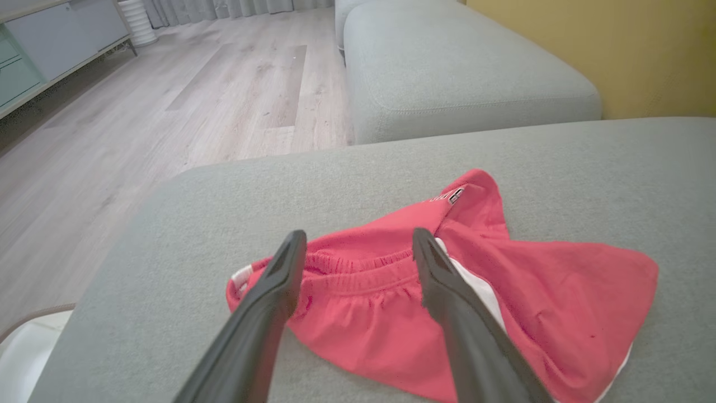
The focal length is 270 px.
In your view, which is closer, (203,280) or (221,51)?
(203,280)

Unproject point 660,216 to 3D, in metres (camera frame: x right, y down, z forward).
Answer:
(0.334, 0.004, 0.283)

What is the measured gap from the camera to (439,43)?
77.3cm

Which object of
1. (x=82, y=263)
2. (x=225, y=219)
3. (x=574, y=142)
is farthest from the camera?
(x=82, y=263)

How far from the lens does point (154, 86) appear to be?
1742 mm

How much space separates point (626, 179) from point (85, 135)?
6.728 feet

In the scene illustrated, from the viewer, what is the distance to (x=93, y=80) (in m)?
1.951

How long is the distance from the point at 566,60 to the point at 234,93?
5.106ft

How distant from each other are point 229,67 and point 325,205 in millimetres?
2034

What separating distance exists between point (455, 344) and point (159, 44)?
11.530ft

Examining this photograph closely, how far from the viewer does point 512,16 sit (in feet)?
3.172

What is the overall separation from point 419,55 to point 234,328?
824 mm

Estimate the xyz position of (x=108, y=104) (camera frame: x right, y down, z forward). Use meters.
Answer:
(-1.518, -0.660, 1.596)

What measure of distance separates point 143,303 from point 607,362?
404 mm

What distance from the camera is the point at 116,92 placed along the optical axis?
5.677ft

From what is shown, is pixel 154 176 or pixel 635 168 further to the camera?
pixel 154 176

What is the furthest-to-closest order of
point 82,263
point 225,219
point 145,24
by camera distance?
point 145,24
point 82,263
point 225,219

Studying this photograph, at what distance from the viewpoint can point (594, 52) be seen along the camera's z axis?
25.90 inches

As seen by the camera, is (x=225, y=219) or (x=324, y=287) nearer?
(x=324, y=287)

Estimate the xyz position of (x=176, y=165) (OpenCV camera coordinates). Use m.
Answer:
(-0.738, -0.193, 1.099)

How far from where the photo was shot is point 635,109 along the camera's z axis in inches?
23.16

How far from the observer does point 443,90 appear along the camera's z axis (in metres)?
0.604

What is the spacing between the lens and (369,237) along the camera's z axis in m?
0.262
